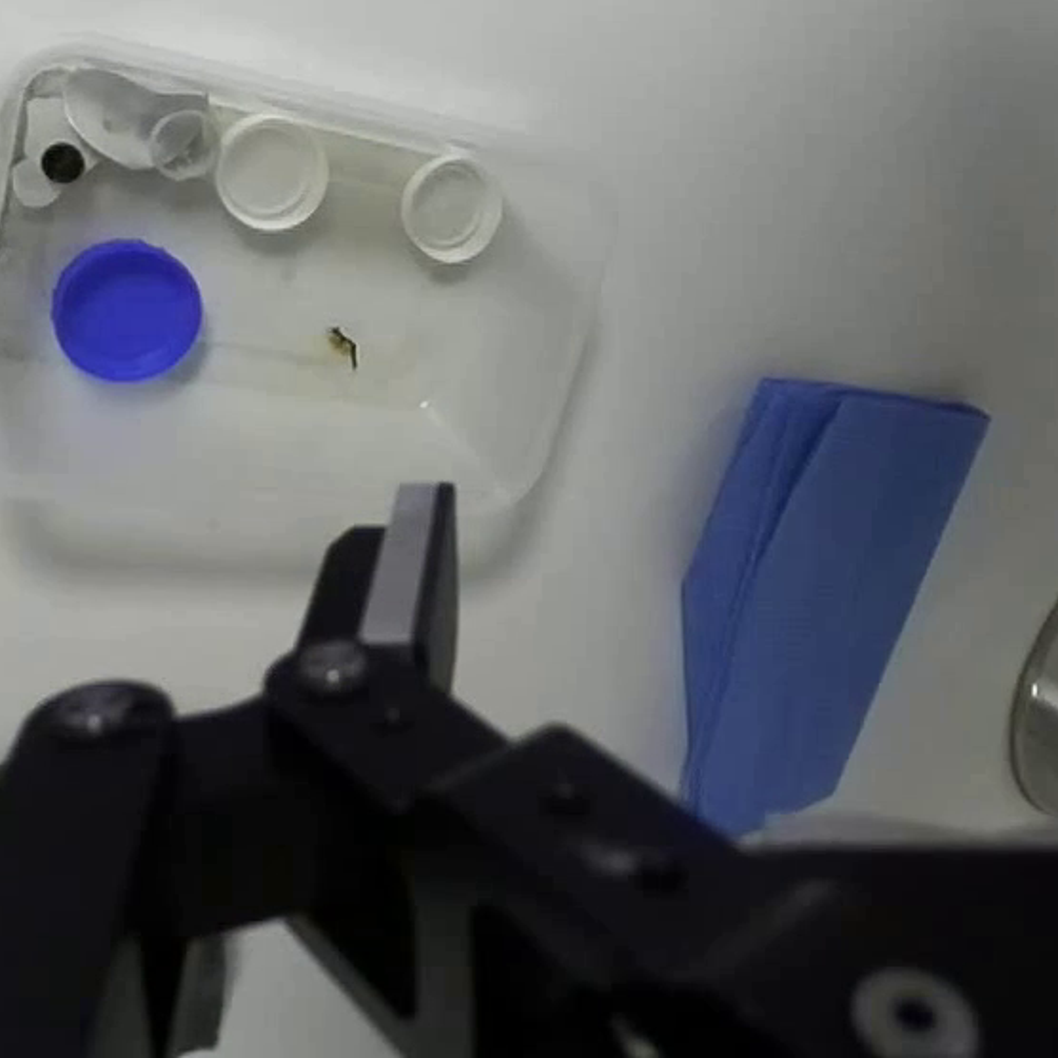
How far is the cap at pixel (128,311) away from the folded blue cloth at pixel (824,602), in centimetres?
29.2 centimetres.
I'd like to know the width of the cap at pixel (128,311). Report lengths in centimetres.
4.0 centimetres.
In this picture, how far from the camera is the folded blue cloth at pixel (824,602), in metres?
0.543 metres.
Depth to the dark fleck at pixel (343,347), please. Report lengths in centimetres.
42.4 centimetres.
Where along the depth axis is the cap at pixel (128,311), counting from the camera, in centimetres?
38.3 centimetres.
